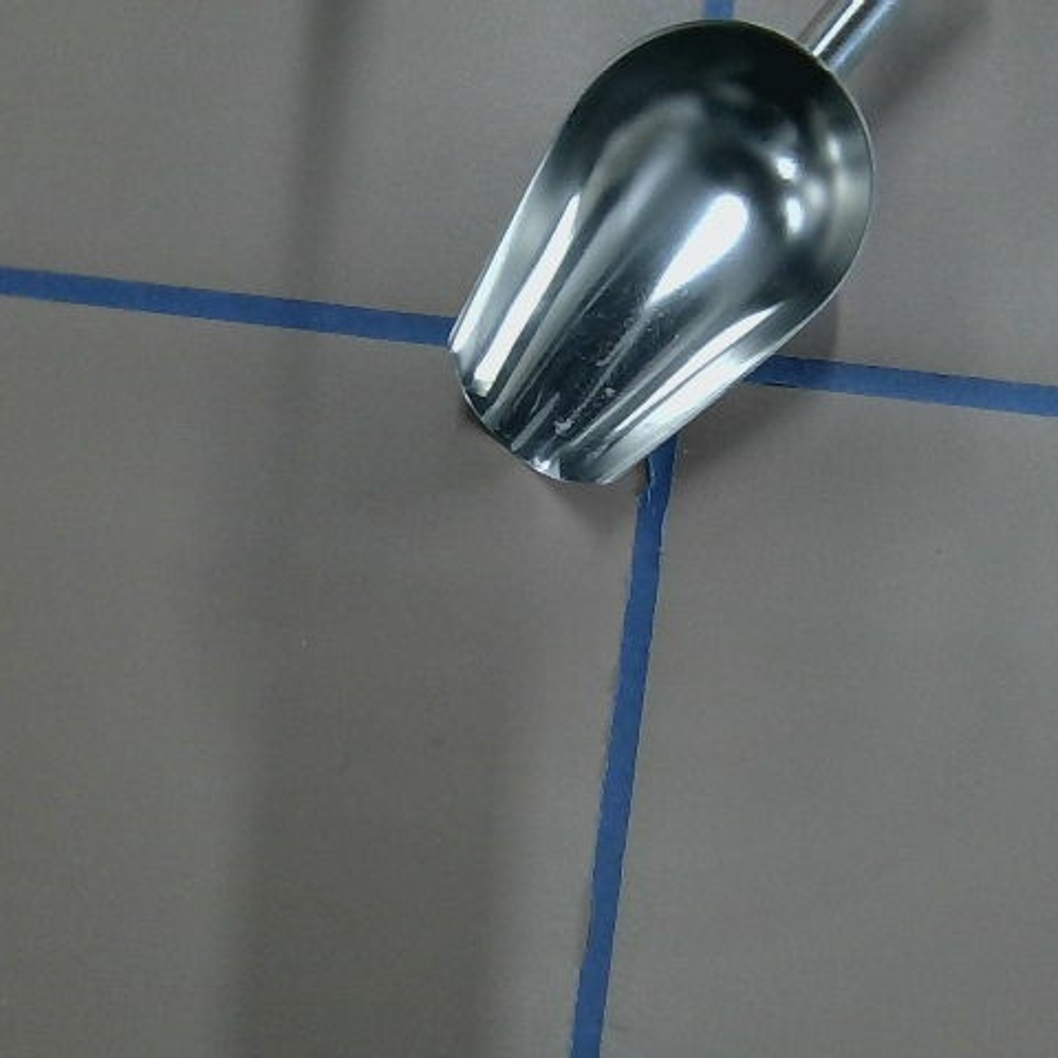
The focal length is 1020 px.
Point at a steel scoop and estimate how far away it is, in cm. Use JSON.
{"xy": [686, 225], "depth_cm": 31.8}
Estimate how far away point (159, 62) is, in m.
0.352
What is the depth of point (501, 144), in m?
0.346
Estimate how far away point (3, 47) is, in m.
0.355
